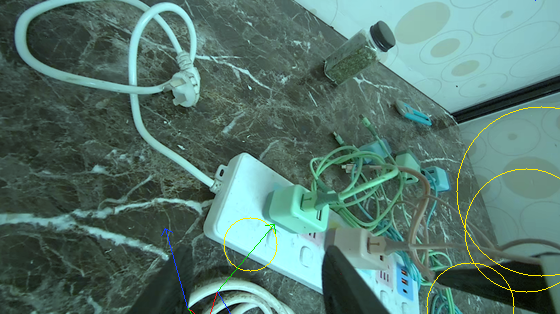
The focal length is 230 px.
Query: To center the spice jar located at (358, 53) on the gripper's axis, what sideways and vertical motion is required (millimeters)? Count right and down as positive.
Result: [+164, -24]
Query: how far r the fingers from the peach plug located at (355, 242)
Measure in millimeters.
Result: 163
